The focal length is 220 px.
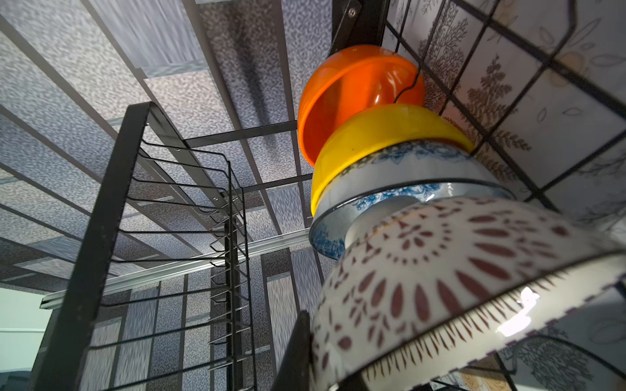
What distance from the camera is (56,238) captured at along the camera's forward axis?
49.1cm

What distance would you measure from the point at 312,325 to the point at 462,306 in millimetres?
48

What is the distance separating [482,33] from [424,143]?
81mm

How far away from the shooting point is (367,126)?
128mm

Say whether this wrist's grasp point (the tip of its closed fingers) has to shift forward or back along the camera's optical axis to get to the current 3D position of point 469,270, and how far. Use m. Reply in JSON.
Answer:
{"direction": "back", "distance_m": 0.043}

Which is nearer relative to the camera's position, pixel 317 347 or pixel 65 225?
pixel 317 347

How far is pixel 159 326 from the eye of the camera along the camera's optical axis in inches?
26.16

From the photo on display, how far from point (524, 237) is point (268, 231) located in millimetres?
706

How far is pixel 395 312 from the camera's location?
2.13 inches

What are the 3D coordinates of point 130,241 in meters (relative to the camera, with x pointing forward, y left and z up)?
(0.569, 0.484, -0.108)

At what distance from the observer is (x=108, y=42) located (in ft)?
0.81

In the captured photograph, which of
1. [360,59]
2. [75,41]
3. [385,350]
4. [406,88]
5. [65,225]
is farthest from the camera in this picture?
[65,225]

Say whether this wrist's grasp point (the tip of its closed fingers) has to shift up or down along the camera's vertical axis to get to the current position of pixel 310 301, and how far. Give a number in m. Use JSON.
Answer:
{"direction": "down", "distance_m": 0.254}

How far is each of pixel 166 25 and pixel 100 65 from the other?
96 mm

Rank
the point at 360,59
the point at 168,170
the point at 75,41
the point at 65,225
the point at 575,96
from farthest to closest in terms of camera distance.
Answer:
the point at 65,225, the point at 168,170, the point at 75,41, the point at 360,59, the point at 575,96

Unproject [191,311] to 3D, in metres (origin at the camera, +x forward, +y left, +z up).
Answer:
(0.683, 0.389, -0.333)

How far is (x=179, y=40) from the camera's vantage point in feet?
0.86

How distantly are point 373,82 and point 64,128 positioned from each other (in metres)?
0.42

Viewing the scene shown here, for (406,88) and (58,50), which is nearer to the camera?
(406,88)

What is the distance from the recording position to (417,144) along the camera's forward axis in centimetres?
11.2

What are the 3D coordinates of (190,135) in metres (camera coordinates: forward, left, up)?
(0.367, 0.210, 0.097)

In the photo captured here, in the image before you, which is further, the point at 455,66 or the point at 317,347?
the point at 455,66

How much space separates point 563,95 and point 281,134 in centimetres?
36.4

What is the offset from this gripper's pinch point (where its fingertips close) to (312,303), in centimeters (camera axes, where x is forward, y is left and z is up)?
(58.9, 1.1, -25.9)

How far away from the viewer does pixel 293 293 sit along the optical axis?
0.70 metres

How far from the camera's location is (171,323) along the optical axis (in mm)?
666

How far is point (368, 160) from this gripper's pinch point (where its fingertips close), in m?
0.08
